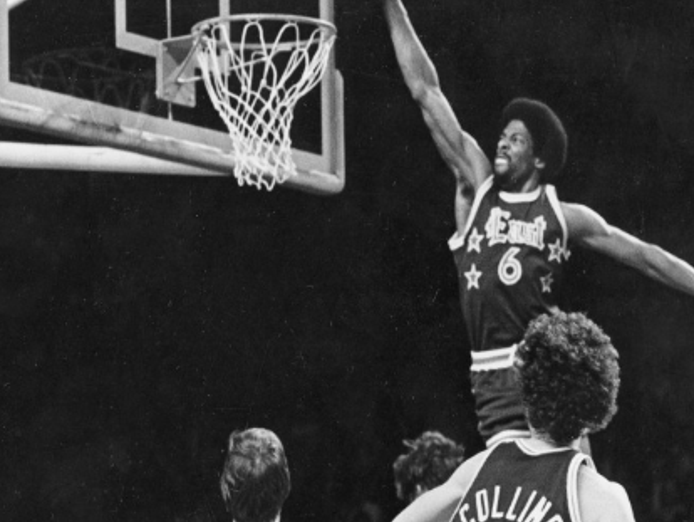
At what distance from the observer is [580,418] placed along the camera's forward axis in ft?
14.3

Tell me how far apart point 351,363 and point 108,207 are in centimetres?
160

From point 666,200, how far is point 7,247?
3.70 metres

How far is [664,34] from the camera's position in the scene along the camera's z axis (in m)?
10.7

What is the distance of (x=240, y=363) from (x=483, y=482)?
594 cm

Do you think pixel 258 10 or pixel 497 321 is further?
pixel 258 10

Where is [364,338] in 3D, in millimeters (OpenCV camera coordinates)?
(97, 426, 10254)

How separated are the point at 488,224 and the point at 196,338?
11.8 feet

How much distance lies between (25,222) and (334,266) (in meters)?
1.70

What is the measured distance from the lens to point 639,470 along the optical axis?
10.2m

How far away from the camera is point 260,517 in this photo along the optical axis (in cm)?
543

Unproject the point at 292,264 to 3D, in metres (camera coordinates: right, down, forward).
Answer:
(-0.30, 0.02, 10.38)

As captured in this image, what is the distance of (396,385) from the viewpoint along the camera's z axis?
1020cm

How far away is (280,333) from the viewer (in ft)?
33.7

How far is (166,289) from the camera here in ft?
33.7

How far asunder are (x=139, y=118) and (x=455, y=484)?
2.71 meters

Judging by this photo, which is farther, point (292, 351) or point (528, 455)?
point (292, 351)

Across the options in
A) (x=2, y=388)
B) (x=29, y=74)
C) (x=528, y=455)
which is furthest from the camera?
(x=2, y=388)

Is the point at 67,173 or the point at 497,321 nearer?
the point at 497,321

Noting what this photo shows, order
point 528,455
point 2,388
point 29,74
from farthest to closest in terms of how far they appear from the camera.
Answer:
point 2,388, point 29,74, point 528,455

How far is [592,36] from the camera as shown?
10665 mm

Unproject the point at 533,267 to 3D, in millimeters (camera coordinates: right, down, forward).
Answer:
(691, 25, 6846)

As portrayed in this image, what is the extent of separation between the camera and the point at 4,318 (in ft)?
33.0
